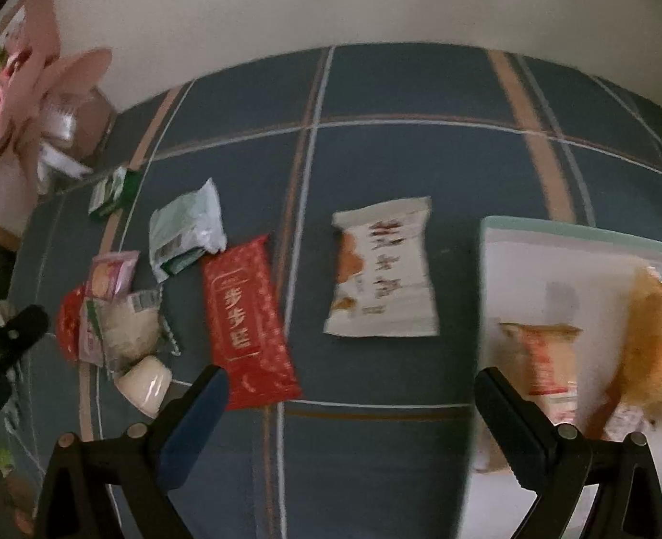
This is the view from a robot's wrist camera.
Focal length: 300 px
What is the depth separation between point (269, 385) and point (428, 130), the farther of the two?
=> Depth difference is 4.3 cm.
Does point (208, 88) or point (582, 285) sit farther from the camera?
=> Point (208, 88), I'd say.
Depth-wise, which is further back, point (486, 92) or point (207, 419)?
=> Point (486, 92) is the farther one.
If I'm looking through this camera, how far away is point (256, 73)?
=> The camera is 30.4 cm from point (256, 73).
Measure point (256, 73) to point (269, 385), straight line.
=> I'd say 34.7 cm.
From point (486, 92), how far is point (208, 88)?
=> ~33.5 cm
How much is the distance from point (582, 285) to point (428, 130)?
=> About 17.7 cm apart.
